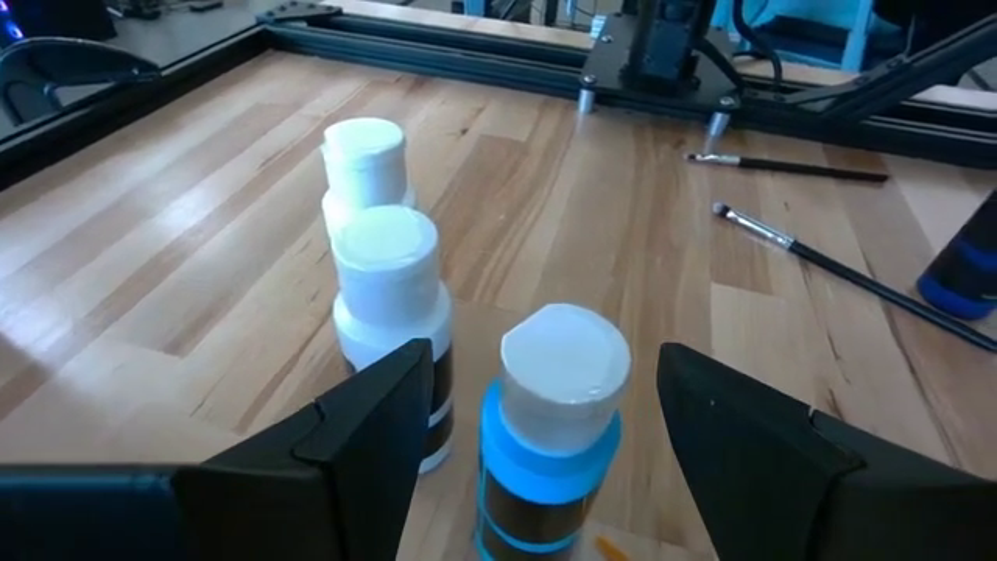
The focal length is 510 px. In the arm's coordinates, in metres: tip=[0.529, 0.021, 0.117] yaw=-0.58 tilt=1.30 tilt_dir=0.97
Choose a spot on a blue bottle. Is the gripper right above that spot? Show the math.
Blue bottle: pixel (549, 429)
Spot straight below the gripper: (548, 372)
Offset right in the image ≈ 0.000 m
Offset up in the image ≈ -0.012 m
Image right, in the arm's axes = (cos(yaw), sin(yaw)) = (cos(-0.58), sin(-0.58)) = (0.836, -0.548)
Image up, in the arm's axes = (-sin(yaw), cos(yaw)) = (0.548, 0.836)
Move = offset right · image right + offset up · image up = 0.000 · (0.836, -0.548) + (-0.012) · (0.548, 0.836) = (-0.007, -0.010) m
Goal = tip + move = (0.529, 0.021) + (-0.007, -0.010) = (0.522, 0.011) m
Length of the move = √((-0.007)² + (-0.010)²) = 0.012 m
Lined up (within 0.02 m)? 0.012 < 0.02, so yes
